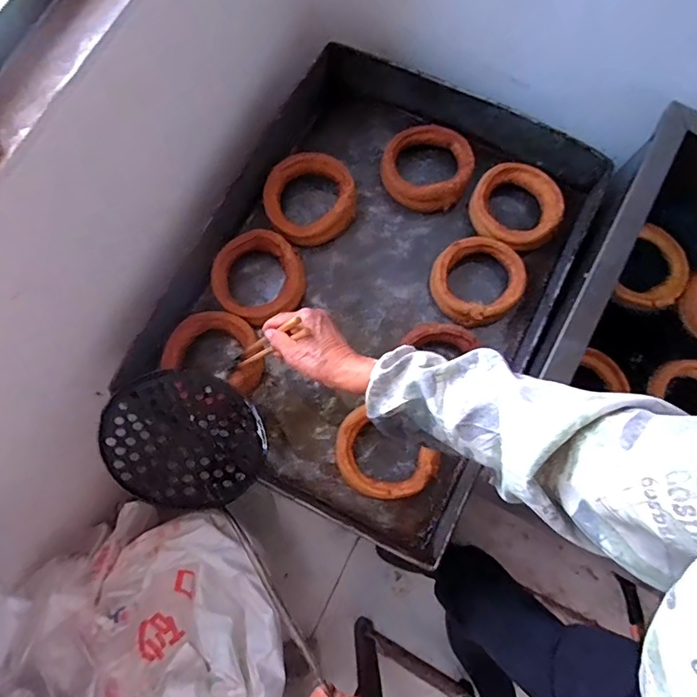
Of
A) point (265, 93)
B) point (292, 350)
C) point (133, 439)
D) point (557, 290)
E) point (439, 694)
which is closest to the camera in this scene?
point (292, 350)

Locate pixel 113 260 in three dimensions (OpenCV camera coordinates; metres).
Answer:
(-0.565, -0.212, 1.165)

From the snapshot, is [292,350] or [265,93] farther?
[265,93]

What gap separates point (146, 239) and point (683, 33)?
1103 millimetres

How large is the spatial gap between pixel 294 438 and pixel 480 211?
1.760 ft

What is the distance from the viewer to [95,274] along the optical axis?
114.7 centimetres

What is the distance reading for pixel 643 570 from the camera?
33.0 centimetres

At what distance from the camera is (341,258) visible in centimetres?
92.1

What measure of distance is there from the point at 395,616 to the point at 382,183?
110.0 cm

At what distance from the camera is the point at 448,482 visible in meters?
0.844

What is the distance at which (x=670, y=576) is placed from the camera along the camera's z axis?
1.059 feet

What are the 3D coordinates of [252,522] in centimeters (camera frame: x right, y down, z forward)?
(-26.0, 47.3, 131.8)

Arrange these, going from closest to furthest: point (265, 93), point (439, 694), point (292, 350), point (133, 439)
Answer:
point (292, 350)
point (133, 439)
point (265, 93)
point (439, 694)

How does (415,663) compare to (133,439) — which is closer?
(133,439)

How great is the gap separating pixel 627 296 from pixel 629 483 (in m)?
0.678

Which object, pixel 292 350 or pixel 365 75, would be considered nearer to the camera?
pixel 292 350

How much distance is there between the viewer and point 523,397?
0.388 metres

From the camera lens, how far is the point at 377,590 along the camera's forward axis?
1314 millimetres

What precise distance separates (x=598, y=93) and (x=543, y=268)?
1.092ft

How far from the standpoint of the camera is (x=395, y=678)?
1.243 meters

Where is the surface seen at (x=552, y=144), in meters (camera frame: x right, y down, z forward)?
(0.374, -0.375, 0.890)

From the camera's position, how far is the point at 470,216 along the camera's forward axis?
0.921 meters

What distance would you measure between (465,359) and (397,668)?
1.123m
